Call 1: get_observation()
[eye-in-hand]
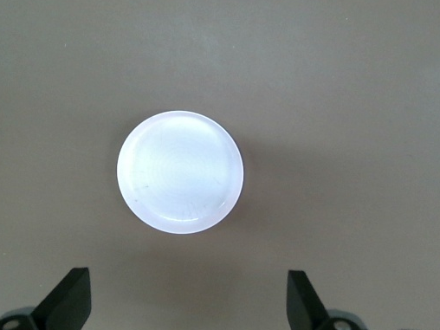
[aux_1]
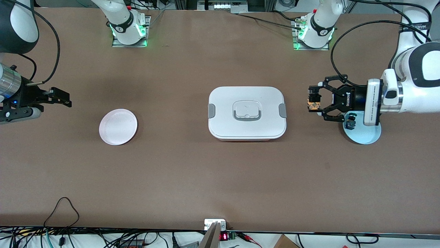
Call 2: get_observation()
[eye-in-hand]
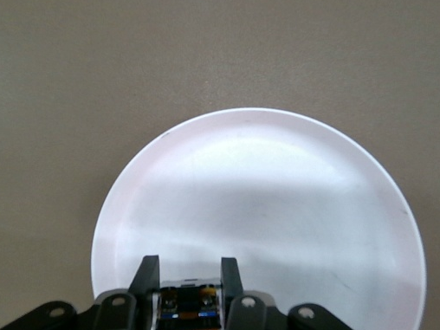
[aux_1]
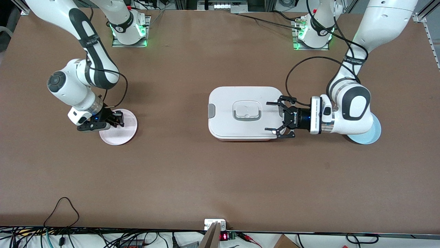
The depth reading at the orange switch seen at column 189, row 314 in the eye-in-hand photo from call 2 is 13.5 centimetres.
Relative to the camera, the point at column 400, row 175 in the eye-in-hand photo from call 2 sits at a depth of 19.7 centimetres.
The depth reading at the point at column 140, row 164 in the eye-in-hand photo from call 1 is 50.2 centimetres.
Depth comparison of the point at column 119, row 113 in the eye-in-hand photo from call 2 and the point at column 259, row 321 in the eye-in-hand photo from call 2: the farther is the point at column 119, row 113 in the eye-in-hand photo from call 2.
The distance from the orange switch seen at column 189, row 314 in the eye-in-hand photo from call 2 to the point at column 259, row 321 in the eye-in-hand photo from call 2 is 3.7 centimetres.
